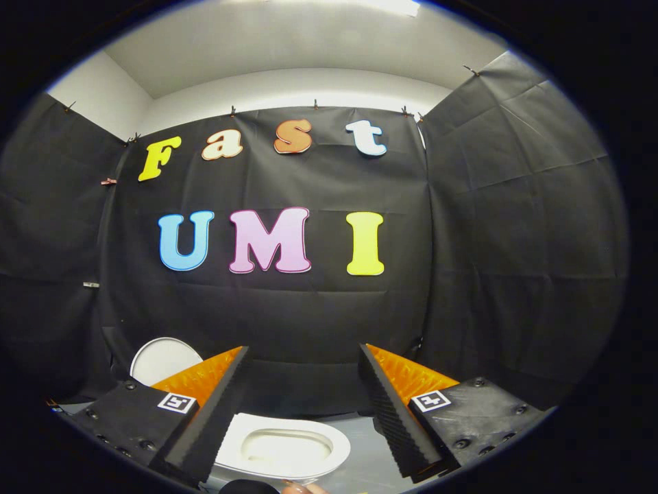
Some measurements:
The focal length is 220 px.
quick q: the white round lid seen at (162, 358) under 7 inches from the cam?
[A] No [B] Yes
[A]
Kindly provide the distance between the white round lid seen at (162, 358) and pixel (282, 298).
[A] 105 inches [B] 49 inches [C] 23 inches [D] 11 inches
[C]
How far does the camera sit from pixel (236, 149)?
[A] 16 inches [B] 25 inches [C] 42 inches
[C]
Distance of pixel (427, 309) relative to pixel (235, 244)?
[A] 19 inches [B] 77 inches [C] 38 inches [D] 158 inches
[C]
Does pixel (235, 244) lie farther from the camera than pixel (281, 121)?
[A] No [B] Yes
[A]
